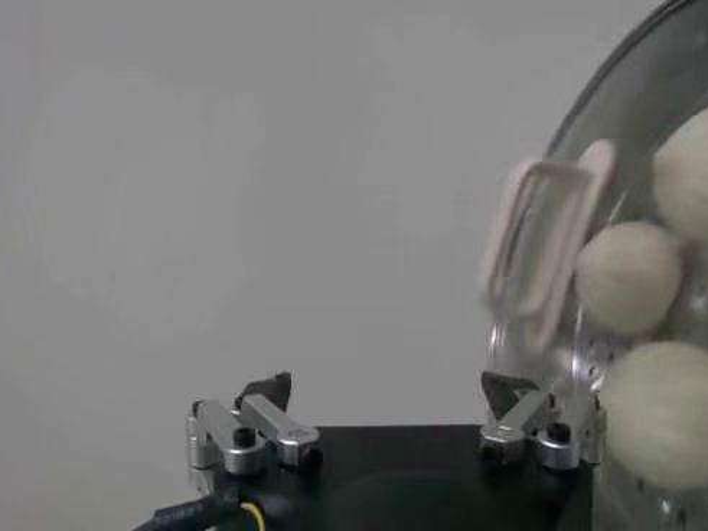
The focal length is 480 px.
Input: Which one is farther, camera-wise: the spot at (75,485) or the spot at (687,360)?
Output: The spot at (75,485).
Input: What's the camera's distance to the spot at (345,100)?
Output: 562mm.
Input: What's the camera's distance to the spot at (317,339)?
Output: 580mm.
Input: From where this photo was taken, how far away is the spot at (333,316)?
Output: 579mm.
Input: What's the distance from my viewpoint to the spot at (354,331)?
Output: 580mm.
